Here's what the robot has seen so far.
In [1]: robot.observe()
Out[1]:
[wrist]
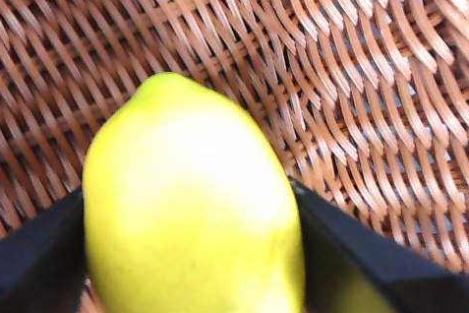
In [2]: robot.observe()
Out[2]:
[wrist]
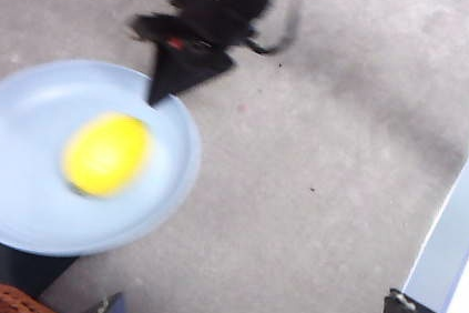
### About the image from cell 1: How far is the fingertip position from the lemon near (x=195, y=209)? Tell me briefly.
roughly 0.041 meters

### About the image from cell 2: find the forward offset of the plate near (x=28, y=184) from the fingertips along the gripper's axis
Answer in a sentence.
The plate near (x=28, y=184) is 0.358 meters ahead.

